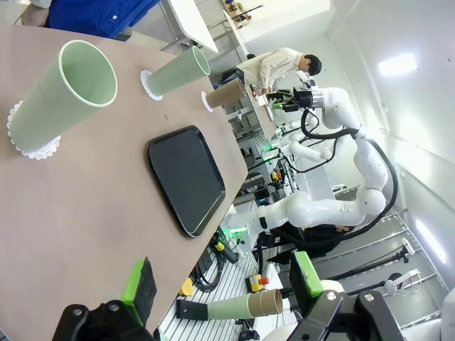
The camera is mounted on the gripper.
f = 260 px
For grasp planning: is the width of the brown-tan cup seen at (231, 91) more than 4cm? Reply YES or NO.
YES
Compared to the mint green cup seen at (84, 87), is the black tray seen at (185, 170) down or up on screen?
down
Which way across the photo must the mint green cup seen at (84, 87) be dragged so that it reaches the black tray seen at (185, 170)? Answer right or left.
right
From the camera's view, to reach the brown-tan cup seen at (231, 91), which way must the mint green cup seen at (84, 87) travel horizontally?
right
